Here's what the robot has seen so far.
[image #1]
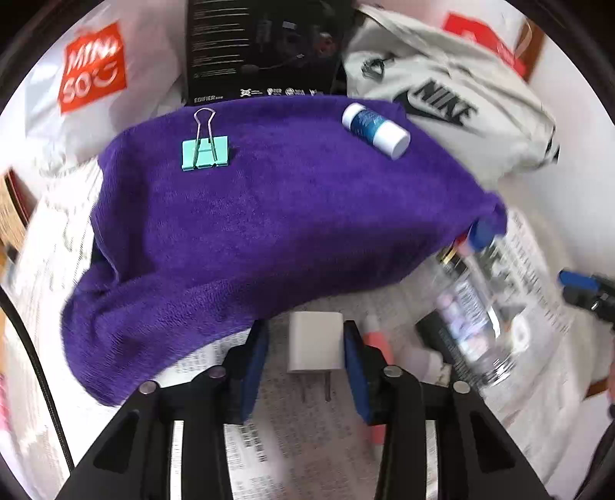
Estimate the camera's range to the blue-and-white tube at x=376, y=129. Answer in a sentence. The blue-and-white tube at x=376, y=129 is at a depth of 20.8 centimeters.
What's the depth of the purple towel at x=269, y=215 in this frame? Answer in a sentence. Looking through the camera, the purple towel at x=269, y=215 is about 15.9 centimeters away.
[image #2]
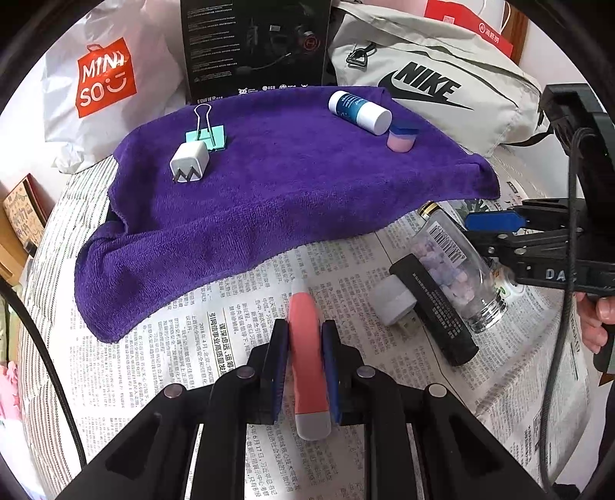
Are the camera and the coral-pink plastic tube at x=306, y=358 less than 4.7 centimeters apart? No.
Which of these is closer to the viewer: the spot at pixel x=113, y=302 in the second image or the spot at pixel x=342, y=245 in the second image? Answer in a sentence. Of the spot at pixel x=342, y=245 in the second image and the spot at pixel x=113, y=302 in the second image, the one nearer the lens is the spot at pixel x=113, y=302 in the second image.
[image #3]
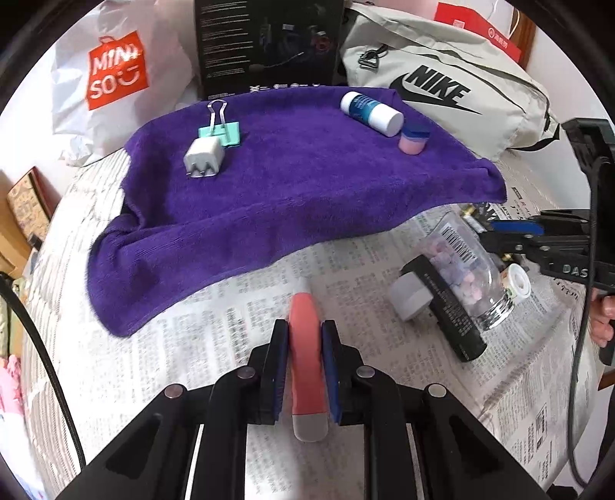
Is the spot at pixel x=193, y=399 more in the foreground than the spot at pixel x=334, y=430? Yes.
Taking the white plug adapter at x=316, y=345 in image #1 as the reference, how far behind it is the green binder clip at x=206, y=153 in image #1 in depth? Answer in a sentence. The camera's distance to the green binder clip at x=206, y=153 in image #1 is greater than its distance to the white plug adapter at x=316, y=345 in image #1 by 6.6 centimeters.
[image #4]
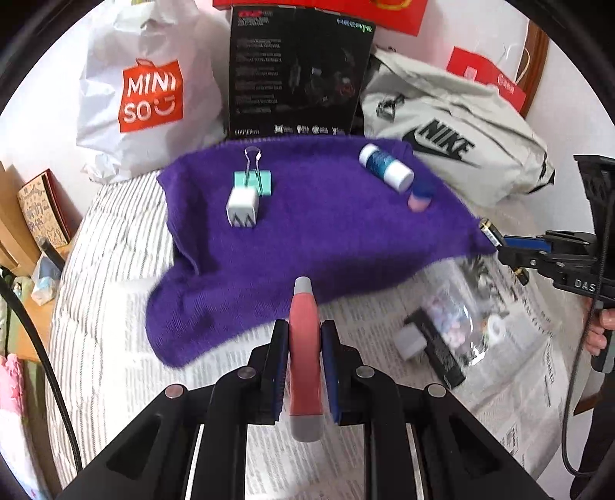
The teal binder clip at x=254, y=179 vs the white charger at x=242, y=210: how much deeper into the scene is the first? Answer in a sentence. From the camera, the teal binder clip at x=254, y=179 is more distant than the white charger at x=242, y=210 by 3.5 centimeters.
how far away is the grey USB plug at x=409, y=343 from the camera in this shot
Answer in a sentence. The grey USB plug at x=409, y=343 lies at roughly 15.8 centimeters from the camera.
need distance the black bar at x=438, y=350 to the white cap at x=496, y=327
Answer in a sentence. The white cap at x=496, y=327 lies at a distance from the black bar at x=438, y=350 of about 6.9 centimeters.
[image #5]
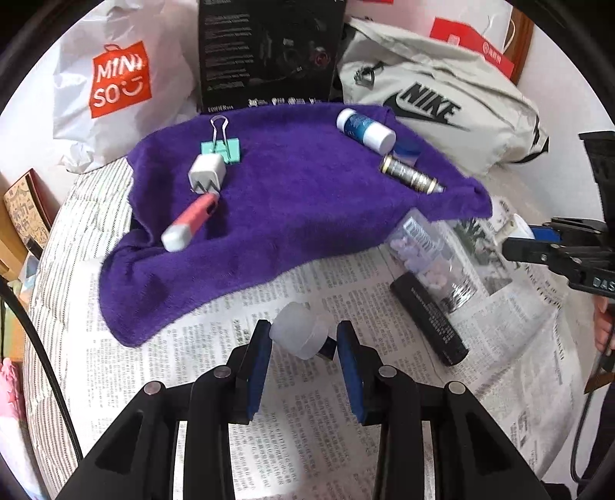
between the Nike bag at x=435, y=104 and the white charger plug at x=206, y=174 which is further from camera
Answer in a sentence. Depth comparison of the Nike bag at x=435, y=104 and the white charger plug at x=206, y=174: the farther is the Nike bag.
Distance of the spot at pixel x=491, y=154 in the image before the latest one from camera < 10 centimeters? No.
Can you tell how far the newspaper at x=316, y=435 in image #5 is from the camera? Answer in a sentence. The range from the camera to the newspaper at x=316, y=435 in image #5 is 10.8 centimeters.
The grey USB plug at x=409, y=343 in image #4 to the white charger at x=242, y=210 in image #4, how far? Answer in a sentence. The vector from the grey USB plug at x=409, y=343 in image #4 to the white charger at x=242, y=210 in image #4 has a length of 18.1 centimeters.
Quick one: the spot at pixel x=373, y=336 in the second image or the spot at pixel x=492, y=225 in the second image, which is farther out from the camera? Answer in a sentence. Of the spot at pixel x=492, y=225 in the second image and the spot at pixel x=373, y=336 in the second image, the more remote from the camera is the spot at pixel x=492, y=225 in the second image.
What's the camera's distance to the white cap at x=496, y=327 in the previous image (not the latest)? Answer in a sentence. From the look of it, the white cap at x=496, y=327 in the previous image (not the latest) is 16.0 centimeters from the camera.
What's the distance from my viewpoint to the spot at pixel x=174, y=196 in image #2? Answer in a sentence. The camera is separated from the spot at pixel x=174, y=196 in image #2 by 16.8 centimeters.
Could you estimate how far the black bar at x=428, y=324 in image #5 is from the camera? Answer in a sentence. Relative to the camera, the black bar at x=428, y=324 in image #5 sits at a depth of 14.2 centimeters.
